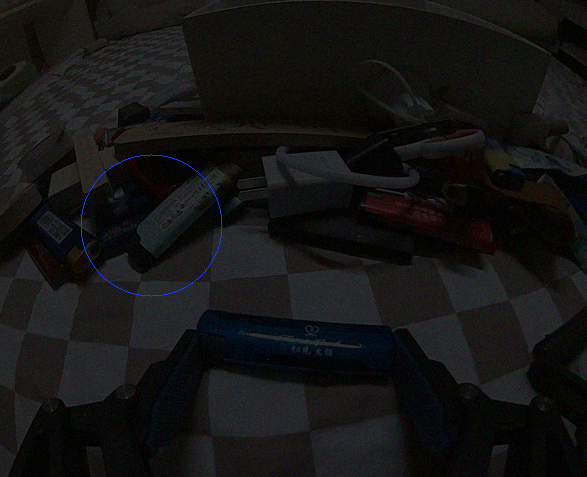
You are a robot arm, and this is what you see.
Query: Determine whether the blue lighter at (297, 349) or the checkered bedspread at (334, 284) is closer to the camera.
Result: The blue lighter.
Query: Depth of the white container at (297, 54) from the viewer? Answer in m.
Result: Roughly 0.153 m.
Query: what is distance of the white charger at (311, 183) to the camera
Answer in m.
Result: Roughly 0.140 m.
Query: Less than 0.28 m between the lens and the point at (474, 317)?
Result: Yep.
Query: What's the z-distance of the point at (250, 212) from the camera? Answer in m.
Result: Roughly 0.167 m.
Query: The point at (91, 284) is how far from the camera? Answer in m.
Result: Roughly 0.130 m.
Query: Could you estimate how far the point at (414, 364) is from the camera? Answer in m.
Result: Roughly 0.081 m.
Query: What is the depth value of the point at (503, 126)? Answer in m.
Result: Roughly 0.198 m.
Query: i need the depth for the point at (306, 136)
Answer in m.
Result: Roughly 0.157 m.
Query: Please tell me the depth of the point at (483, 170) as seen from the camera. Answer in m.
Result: Roughly 0.136 m.
